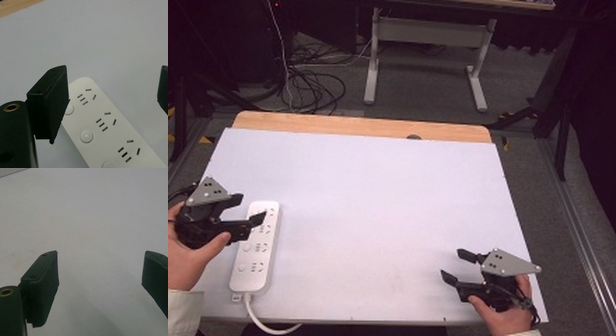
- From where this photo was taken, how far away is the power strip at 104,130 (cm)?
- approximately 18.6 centimeters
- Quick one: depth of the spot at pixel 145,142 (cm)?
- approximately 17.2 centimeters
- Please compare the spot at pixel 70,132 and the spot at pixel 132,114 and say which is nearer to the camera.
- the spot at pixel 70,132
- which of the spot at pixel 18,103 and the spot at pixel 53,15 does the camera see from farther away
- the spot at pixel 53,15
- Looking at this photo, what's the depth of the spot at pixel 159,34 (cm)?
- approximately 29.1 centimeters
